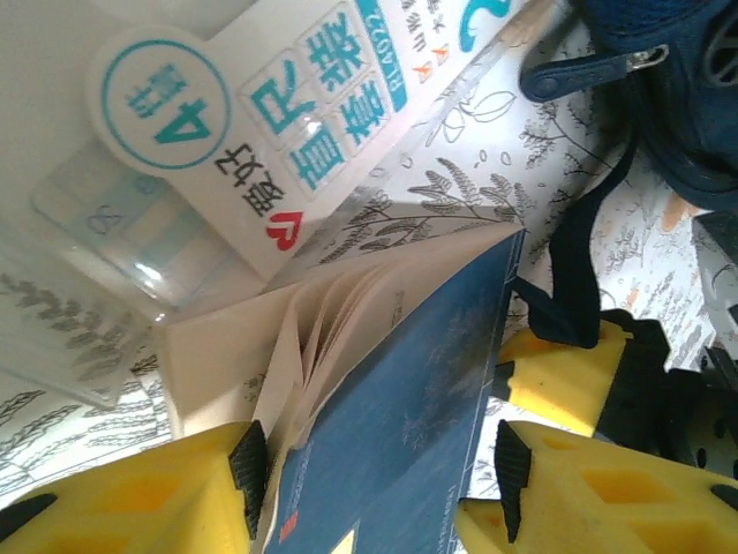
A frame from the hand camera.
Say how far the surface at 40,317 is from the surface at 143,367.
The surface at 40,317 and the surface at 143,367 are 24 millimetres apart.
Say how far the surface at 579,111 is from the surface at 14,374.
The surface at 579,111 and the surface at 14,374 are 194 millimetres apart.
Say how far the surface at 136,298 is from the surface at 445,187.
The surface at 136,298 and the surface at 445,187 are 93 millimetres apart.
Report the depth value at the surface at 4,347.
The distance between the lens and the surface at 4,347 is 82 millimetres.
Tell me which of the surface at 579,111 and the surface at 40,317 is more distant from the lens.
Given the surface at 579,111 and the surface at 40,317, the farther one from the lens is the surface at 579,111.
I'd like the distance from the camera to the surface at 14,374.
The estimated depth of the surface at 14,374 from the camera is 85 millimetres.
